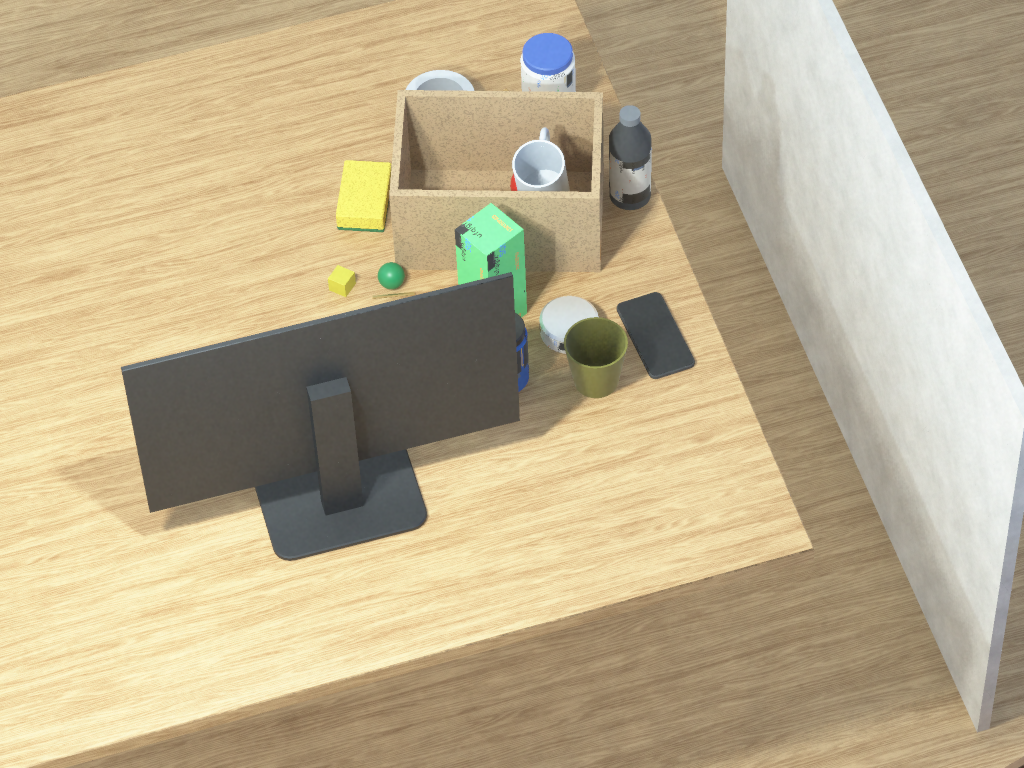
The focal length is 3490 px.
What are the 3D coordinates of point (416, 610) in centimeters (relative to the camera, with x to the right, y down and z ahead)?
(-13.0, 30.9, 476.8)

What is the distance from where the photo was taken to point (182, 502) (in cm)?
478.0

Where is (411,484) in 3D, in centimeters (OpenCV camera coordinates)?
(-14.0, 14.0, 488.0)

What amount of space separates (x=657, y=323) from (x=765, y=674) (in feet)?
2.258

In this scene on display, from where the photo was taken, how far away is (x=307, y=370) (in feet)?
15.175

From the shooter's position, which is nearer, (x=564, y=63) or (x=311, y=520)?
(x=311, y=520)

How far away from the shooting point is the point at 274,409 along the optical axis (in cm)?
467.2

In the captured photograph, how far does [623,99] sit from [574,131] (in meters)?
1.003

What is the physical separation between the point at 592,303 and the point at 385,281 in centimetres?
30.2

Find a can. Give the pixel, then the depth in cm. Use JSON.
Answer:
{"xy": [562, 319], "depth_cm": 501.3}

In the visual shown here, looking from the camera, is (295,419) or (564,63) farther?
(564,63)

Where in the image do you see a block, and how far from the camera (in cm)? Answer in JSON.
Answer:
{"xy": [341, 281], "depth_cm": 507.4}

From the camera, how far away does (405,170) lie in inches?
201.61

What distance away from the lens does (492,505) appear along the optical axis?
486.7cm

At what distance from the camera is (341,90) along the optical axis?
5.331m

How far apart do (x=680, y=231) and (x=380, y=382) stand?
1.368 m

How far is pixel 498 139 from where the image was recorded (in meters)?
5.165

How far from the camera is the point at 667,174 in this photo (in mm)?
6028
